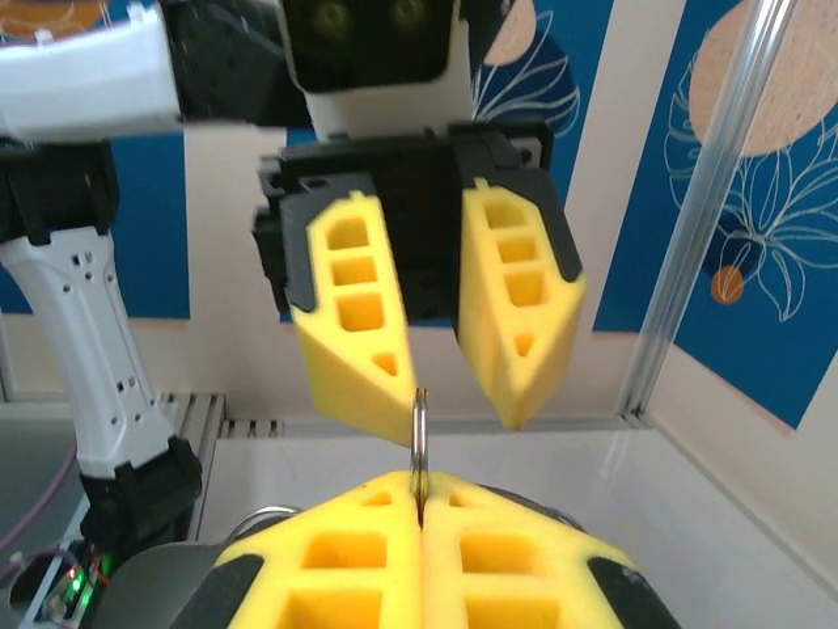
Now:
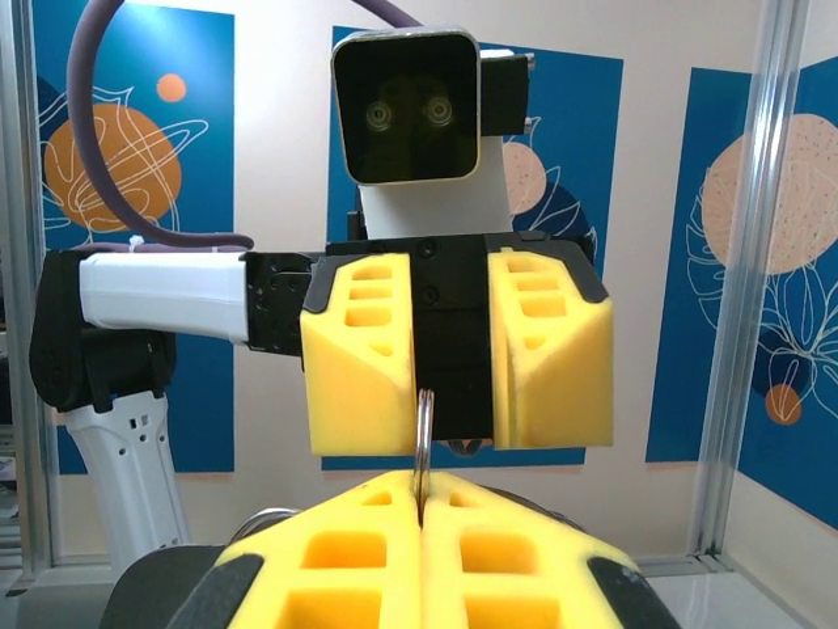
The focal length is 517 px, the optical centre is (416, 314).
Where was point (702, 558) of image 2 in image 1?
[627, 417]
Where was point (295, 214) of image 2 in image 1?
hidden
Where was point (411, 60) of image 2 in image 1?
moved
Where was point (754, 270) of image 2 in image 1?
[730, 151]
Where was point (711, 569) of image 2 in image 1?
[633, 426]
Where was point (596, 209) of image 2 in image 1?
[583, 67]
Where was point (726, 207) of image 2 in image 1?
[716, 79]
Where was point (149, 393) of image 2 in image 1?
[92, 229]
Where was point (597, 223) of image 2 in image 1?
[583, 84]
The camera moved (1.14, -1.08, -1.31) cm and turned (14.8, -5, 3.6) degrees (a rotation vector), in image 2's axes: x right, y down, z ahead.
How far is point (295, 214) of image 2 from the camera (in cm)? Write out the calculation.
In image 1: hidden, so can't triangulate
Depth by eye ~ 69.2 cm
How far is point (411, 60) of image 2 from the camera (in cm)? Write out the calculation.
In image 1: it moved, so can't triangulate
Depth by eye ~ 14.3 cm
